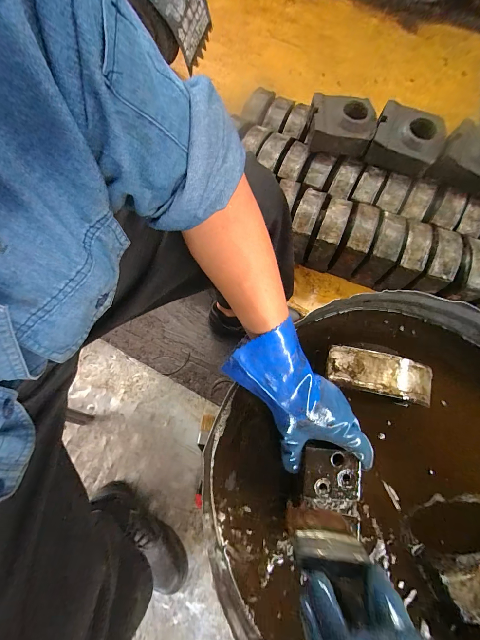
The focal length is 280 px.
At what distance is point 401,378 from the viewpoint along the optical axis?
406 millimetres

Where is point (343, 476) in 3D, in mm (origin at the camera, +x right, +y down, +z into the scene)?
(134, 202, 361)

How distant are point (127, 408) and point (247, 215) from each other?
675 mm

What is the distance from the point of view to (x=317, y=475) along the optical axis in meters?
0.360

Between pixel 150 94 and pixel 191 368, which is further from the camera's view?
pixel 191 368

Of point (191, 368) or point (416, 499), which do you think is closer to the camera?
point (416, 499)

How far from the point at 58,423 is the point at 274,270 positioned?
393mm

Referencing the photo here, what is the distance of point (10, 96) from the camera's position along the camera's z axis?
0.140 m

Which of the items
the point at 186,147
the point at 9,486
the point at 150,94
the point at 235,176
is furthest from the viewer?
the point at 9,486

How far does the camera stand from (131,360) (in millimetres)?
804

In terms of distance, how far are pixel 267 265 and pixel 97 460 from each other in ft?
2.397

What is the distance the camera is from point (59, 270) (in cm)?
20.8

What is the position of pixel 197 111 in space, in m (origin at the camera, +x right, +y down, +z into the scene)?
(-0.034, -0.167, 0.223)

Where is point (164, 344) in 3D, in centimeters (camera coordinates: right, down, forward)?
(-22.4, 7.3, 83.1)

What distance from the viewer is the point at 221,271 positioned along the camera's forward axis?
1.019 ft

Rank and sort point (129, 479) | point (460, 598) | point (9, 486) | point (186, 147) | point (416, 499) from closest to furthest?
point (186, 147)
point (9, 486)
point (460, 598)
point (416, 499)
point (129, 479)

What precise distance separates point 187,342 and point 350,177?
69.0 cm

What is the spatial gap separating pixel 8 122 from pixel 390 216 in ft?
2.829

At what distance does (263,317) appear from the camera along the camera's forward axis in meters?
0.321

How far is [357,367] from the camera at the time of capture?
0.409 m

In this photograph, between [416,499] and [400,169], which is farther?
[400,169]

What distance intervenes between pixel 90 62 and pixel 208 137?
9.6 centimetres

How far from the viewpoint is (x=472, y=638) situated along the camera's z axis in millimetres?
360
